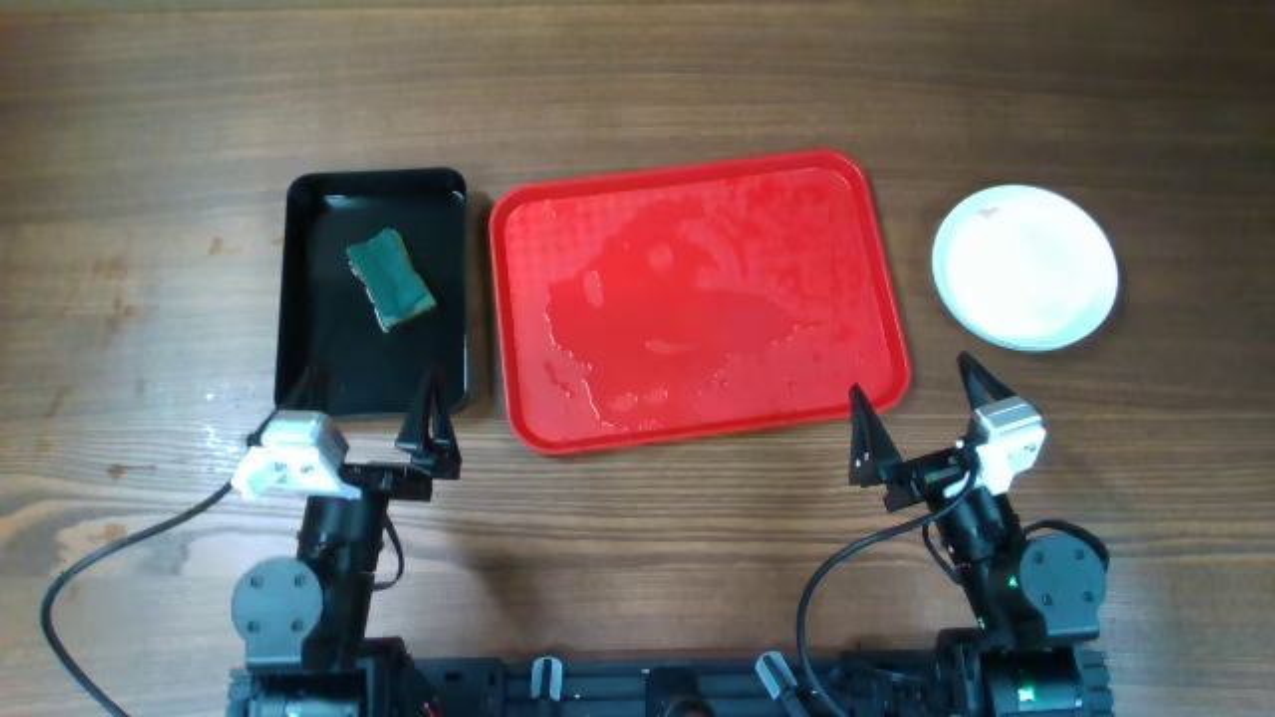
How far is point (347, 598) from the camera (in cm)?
60.5
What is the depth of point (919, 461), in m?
0.675
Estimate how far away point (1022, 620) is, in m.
0.612
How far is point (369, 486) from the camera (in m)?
0.637
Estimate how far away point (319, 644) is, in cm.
57.9
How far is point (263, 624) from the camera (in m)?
0.555
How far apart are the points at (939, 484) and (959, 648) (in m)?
0.121
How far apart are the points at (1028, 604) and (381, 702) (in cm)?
44.2
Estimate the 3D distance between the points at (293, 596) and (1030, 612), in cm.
47.3
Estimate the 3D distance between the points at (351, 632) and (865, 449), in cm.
41.0
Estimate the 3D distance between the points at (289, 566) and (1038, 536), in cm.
47.9
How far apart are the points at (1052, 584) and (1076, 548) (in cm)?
3.0
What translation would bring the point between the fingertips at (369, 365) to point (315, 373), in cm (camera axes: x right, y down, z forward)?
-4.6, 0.6, 1.2
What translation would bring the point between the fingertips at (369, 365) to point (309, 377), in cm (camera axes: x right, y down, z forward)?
-4.8, 0.9, 0.4
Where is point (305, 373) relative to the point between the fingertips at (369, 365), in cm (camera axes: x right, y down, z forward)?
-4.9, 0.6, -0.1
